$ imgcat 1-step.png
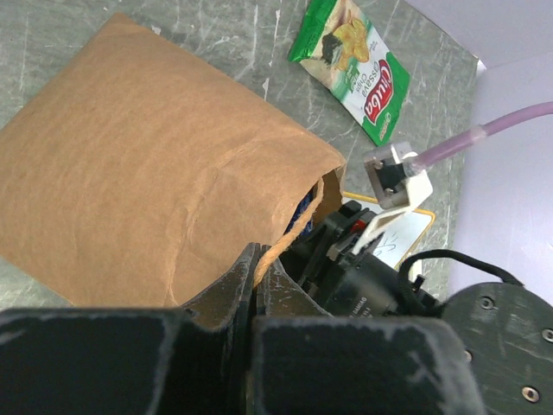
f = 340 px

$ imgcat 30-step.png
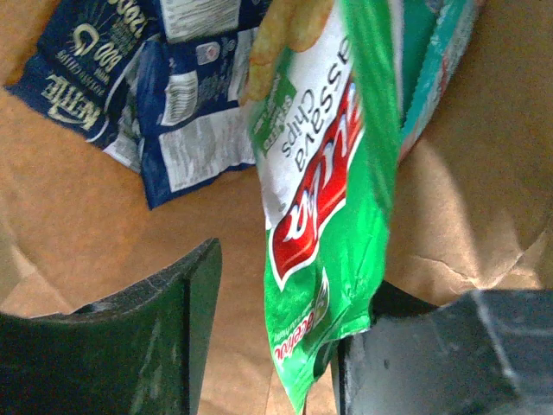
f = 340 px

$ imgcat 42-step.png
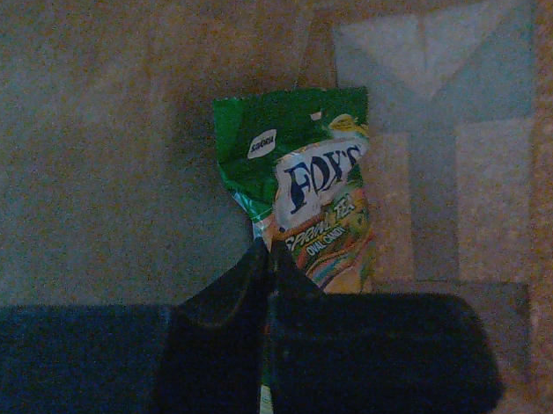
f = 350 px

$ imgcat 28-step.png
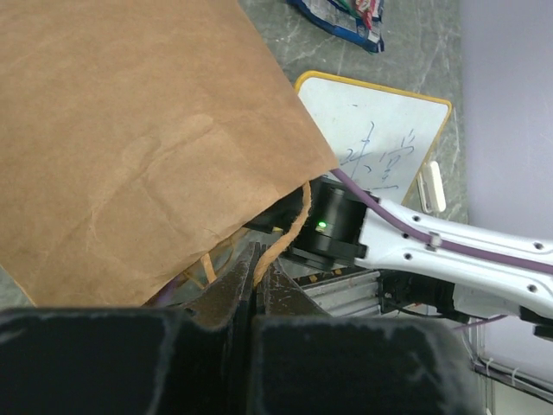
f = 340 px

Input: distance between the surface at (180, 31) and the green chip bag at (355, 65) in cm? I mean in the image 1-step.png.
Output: 31.1
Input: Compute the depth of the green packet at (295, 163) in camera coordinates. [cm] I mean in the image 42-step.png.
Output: 14.9
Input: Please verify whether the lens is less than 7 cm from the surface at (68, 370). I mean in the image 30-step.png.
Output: Yes.
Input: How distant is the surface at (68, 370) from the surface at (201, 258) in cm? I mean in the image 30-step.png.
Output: 7.2
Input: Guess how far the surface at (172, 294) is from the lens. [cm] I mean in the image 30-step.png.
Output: 8.9
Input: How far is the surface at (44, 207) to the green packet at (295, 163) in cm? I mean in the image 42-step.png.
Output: 9.3
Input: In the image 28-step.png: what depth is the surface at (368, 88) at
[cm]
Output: 40.9
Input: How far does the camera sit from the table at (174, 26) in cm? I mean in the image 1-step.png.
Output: 46.6
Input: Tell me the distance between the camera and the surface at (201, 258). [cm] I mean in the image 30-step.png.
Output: 11.9
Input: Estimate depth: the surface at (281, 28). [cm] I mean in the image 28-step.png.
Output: 50.6
